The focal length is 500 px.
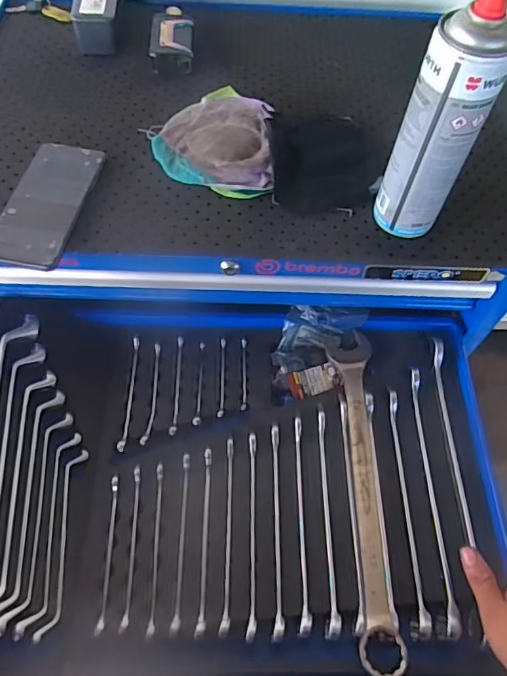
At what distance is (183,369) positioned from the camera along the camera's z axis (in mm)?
616

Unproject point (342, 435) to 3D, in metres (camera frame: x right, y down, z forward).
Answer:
(0.103, 0.112, 0.574)

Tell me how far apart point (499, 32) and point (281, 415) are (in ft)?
1.334

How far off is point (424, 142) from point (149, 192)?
0.929ft

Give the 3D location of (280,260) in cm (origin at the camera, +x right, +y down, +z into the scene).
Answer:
(2.8, -8.1, 52.5)

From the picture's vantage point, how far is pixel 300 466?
0.559 m

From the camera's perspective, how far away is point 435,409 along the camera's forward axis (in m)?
0.591

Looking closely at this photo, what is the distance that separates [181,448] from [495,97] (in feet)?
1.466

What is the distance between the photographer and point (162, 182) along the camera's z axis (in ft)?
1.794

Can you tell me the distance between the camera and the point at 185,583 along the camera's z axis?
19.59 inches

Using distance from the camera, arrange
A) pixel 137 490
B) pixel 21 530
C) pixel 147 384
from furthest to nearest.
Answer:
pixel 147 384 > pixel 137 490 > pixel 21 530

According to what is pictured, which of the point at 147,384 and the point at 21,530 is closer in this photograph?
the point at 21,530

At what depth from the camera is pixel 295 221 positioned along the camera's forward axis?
52.8cm

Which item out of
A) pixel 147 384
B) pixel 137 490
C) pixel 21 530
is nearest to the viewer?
pixel 21 530

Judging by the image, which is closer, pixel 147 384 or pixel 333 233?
pixel 333 233

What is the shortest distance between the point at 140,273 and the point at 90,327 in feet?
0.456

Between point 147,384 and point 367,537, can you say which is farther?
point 147,384

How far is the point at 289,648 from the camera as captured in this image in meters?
0.470

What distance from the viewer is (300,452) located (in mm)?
565

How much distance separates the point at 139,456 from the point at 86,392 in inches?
3.91

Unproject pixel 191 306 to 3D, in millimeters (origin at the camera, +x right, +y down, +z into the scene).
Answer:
(-82, -41, 662)

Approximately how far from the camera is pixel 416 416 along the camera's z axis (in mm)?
589

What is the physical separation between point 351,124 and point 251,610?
1.803 feet
